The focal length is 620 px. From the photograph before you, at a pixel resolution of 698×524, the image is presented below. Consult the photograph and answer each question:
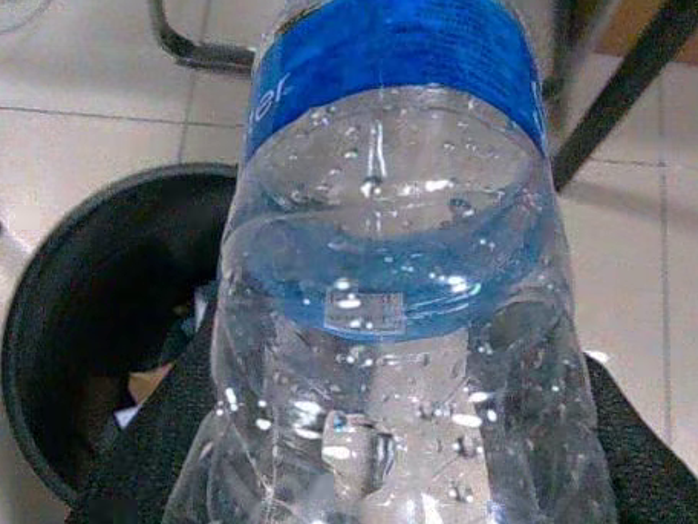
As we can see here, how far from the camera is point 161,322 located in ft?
2.079

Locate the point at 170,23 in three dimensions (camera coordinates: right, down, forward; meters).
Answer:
(-0.227, -0.302, 0.783)

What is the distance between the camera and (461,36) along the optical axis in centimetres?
9.3

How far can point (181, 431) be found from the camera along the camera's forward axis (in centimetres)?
6.8

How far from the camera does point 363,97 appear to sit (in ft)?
0.283

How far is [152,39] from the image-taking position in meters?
0.772

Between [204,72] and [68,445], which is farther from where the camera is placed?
[204,72]

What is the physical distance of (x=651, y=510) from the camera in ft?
0.208

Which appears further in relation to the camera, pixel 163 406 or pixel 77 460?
pixel 77 460

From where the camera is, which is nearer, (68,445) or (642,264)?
(68,445)

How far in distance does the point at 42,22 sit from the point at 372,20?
0.835 meters

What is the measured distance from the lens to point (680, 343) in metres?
0.681

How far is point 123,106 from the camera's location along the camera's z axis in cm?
75.2

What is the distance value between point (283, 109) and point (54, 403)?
0.438 meters

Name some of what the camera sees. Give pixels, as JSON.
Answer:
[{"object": "bin", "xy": [74, 356]}, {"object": "bottle", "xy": [394, 294]}]

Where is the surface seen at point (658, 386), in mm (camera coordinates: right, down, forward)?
(333, 134, 669)

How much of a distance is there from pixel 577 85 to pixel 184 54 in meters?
0.480

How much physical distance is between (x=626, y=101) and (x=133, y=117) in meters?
0.545
